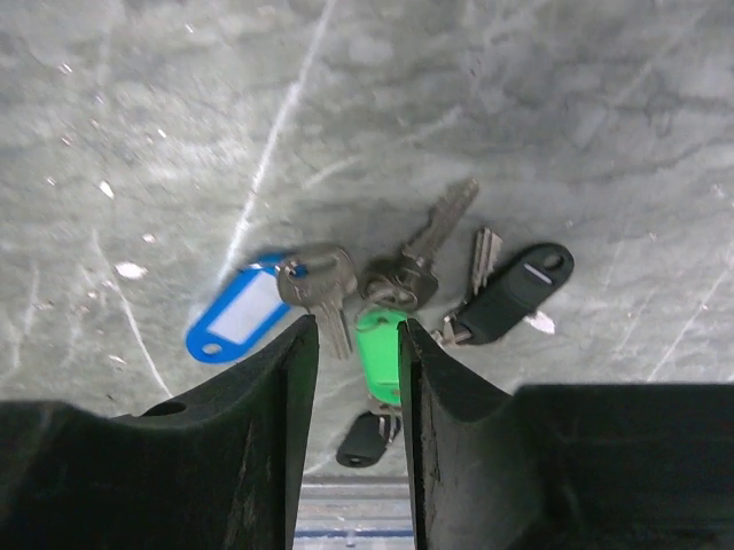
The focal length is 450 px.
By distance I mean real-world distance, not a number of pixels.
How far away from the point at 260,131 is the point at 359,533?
0.265 metres

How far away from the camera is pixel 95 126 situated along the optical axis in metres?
0.112

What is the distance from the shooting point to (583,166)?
0.127 meters

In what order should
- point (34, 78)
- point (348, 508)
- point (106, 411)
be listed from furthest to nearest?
point (348, 508) > point (106, 411) > point (34, 78)

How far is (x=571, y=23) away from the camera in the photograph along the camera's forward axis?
0.338ft

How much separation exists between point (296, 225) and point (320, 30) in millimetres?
54

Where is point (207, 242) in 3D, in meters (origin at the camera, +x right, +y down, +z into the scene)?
(-0.051, -0.009, 0.136)

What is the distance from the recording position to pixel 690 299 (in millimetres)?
165

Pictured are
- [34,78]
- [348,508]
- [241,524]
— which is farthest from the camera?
[348,508]

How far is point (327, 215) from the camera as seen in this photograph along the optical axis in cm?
13.3

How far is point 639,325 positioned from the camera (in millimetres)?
172

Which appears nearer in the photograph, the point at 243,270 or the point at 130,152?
the point at 130,152

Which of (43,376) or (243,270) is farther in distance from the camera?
(43,376)

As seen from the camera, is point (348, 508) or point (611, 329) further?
point (348, 508)

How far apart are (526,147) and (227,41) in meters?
0.080

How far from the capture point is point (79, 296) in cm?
14.7

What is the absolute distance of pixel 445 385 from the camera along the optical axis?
8.8 centimetres

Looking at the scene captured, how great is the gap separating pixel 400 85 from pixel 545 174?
0.049 metres

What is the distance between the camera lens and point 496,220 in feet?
0.451

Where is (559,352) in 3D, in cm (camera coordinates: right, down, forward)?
(7.3, 3.2, 18.0)

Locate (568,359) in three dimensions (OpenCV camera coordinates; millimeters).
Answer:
(78, 36, 183)

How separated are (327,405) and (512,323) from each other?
0.086 meters
